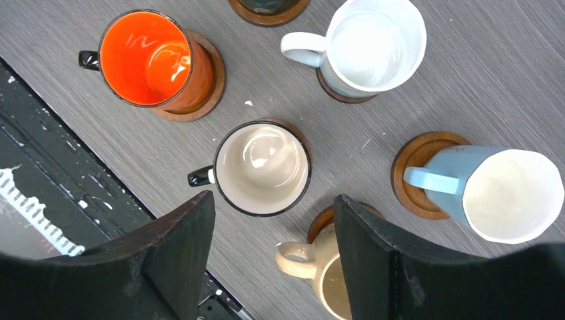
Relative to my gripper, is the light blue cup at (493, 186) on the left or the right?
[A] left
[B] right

B

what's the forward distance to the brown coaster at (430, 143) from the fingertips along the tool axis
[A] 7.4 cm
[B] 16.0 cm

B

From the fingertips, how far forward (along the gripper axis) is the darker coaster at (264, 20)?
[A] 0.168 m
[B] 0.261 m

B

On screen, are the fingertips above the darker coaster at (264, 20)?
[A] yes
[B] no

B

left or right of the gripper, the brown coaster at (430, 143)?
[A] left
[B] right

B

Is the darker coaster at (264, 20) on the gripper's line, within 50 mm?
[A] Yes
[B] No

A

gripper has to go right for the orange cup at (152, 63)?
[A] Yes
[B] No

B

